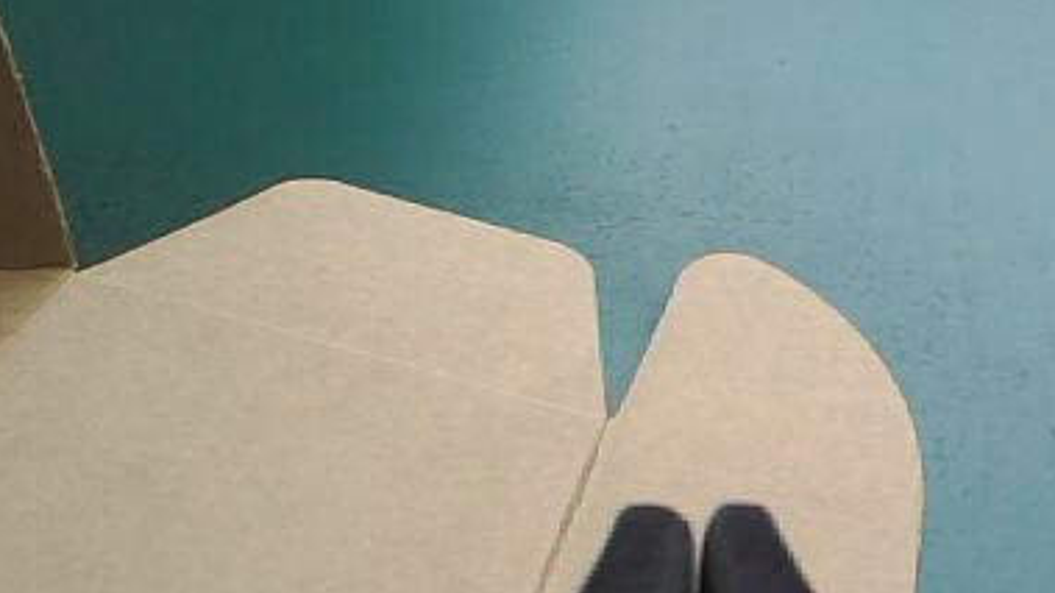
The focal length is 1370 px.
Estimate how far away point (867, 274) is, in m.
0.52
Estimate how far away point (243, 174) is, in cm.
54.0
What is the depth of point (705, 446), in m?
0.43
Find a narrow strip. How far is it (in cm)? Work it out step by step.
Location: (766, 393)
Endpoints: (597, 459), (919, 485)
Span in pixels = sqrt((919 - 597)^2 + (485 - 459)^2) = 323 px
Physical span ≈ 10.0 cm
Distance from the camera = focal length * physical span / span in pixels = 1370 * 10.0 / 323 = 42.4 cm
